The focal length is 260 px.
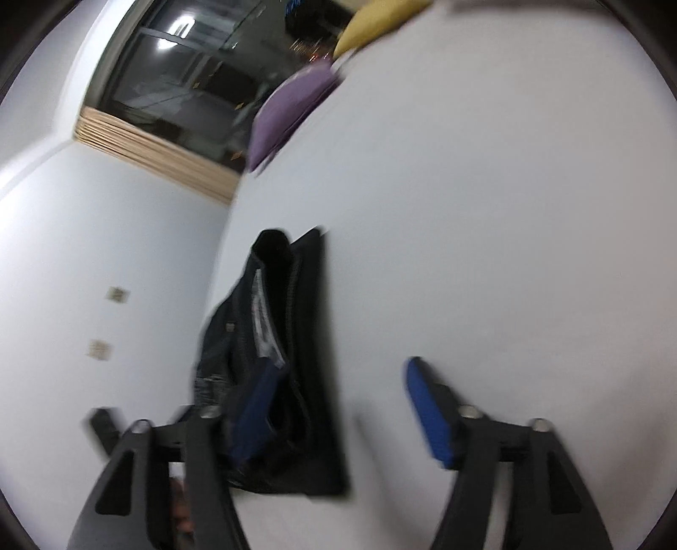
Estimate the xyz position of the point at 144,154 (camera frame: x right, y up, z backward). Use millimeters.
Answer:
(-1808, 1250, -1667)

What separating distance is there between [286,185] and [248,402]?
431mm

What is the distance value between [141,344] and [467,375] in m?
1.509

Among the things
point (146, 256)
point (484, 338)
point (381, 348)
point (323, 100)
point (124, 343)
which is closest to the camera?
point (484, 338)

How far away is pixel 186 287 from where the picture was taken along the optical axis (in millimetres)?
1532

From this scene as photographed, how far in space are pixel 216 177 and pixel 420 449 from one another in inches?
107.08

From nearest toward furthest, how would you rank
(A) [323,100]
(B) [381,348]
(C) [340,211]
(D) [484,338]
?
1. (D) [484,338]
2. (B) [381,348]
3. (C) [340,211]
4. (A) [323,100]

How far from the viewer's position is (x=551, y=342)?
8.1 centimetres

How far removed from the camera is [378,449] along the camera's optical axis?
12.2cm

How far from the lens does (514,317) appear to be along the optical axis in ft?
0.326

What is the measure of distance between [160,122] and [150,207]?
1.469m

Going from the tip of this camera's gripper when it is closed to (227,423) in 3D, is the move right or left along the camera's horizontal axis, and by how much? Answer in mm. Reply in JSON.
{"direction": "left", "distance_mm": 39}

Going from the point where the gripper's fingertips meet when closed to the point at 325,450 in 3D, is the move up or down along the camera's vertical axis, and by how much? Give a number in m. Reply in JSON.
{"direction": "down", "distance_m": 0.059}

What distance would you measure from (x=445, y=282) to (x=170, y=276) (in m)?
1.784

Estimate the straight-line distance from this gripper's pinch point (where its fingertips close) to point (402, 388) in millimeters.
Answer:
37

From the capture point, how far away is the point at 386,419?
0.418 ft

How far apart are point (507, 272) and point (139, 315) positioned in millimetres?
1617

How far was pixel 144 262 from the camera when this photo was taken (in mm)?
1361

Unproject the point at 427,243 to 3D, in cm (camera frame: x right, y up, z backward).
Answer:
(5.7, 2.9, -15.9)

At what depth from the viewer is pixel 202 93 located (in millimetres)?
2106

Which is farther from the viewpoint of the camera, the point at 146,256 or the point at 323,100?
the point at 146,256

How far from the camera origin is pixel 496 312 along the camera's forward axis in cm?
10.8

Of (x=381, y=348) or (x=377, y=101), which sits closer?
(x=381, y=348)

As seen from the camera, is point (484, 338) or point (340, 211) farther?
point (340, 211)

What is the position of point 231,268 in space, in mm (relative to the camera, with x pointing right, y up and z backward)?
(-219, 43, -500)

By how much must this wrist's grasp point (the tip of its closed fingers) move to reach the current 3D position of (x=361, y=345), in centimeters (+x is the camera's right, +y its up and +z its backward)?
(1.4, -0.1, -3.8)

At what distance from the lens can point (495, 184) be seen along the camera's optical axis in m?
0.132
